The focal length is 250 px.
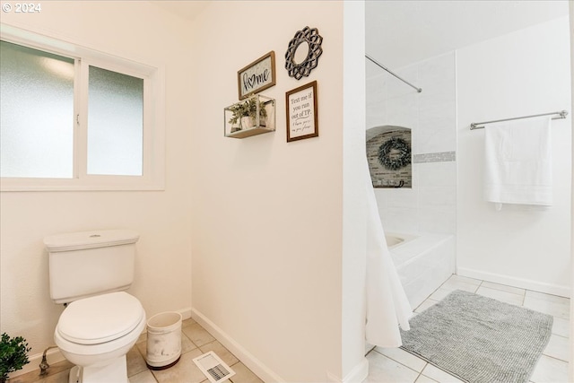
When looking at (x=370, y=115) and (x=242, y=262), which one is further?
(x=370, y=115)

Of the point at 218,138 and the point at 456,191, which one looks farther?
the point at 456,191

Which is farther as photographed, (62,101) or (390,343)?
(62,101)

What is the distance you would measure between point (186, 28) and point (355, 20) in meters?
1.65

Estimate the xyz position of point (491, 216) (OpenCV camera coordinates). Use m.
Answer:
(2.13, 0.26, 2.58)

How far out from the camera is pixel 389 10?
2049 mm

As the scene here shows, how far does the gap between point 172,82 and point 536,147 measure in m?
3.26

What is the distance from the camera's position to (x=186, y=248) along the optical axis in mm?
2137

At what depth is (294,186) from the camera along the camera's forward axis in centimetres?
128

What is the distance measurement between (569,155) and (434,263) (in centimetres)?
149

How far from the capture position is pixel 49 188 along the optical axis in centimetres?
154

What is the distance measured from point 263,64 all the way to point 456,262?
9.44 ft

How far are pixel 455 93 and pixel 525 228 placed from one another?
154 cm

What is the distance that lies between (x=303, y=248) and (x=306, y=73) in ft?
2.82

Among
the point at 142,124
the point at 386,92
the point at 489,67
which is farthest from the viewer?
the point at 386,92

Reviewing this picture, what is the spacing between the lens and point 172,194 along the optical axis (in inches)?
81.1

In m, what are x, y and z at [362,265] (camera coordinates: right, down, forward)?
(0.38, 0.37, 1.24)

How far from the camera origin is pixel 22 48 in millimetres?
1568

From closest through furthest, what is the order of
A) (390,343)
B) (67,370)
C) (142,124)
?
(390,343) → (67,370) → (142,124)

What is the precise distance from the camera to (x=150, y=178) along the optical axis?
201 centimetres

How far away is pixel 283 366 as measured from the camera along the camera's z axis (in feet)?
4.33

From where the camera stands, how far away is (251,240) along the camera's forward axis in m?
1.54

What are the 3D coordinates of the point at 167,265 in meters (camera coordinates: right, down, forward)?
(-0.98, 0.60, 2.03)
